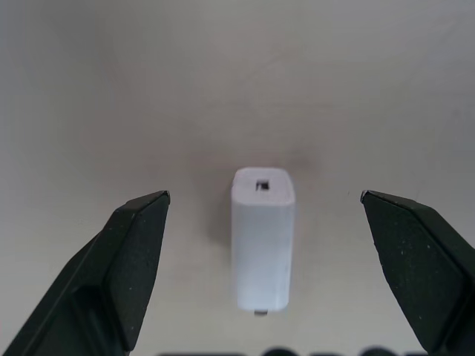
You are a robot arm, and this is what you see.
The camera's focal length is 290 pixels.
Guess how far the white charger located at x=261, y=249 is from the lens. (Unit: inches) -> Maybe 4.2 in.
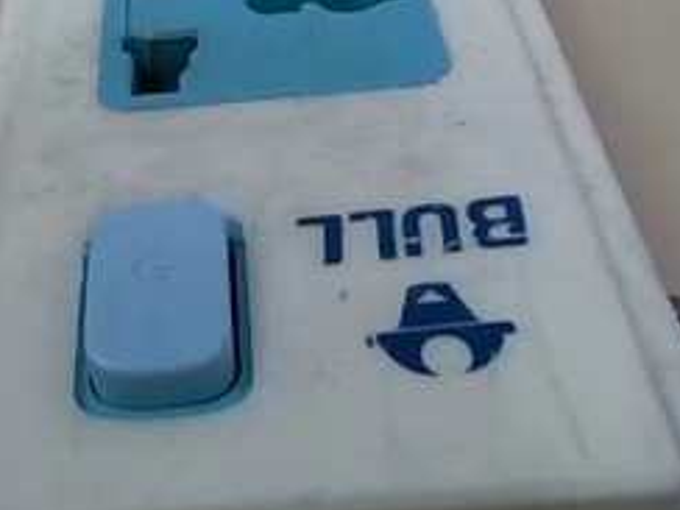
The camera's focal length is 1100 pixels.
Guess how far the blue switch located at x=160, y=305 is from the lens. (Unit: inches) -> Maybe 3.0 in.
